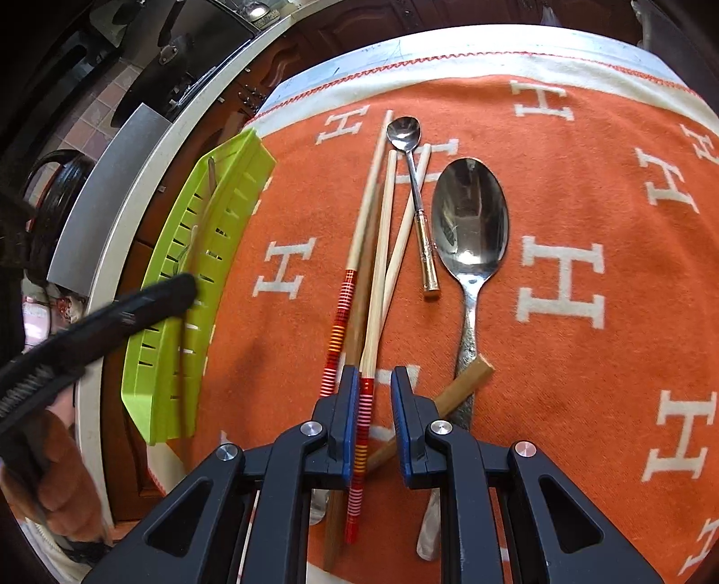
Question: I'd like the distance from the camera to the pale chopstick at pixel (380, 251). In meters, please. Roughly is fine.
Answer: Depth: 0.15 m.

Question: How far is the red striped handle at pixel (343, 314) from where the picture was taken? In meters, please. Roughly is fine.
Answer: Depth: 0.15 m.

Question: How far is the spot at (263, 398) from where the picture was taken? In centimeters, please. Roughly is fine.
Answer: Roughly 17 cm.

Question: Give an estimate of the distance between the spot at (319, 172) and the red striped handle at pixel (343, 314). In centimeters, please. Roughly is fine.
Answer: Just about 13 cm.

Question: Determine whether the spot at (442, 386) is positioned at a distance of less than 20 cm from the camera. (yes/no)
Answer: yes

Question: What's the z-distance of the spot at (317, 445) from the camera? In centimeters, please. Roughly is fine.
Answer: 7 cm, roughly.

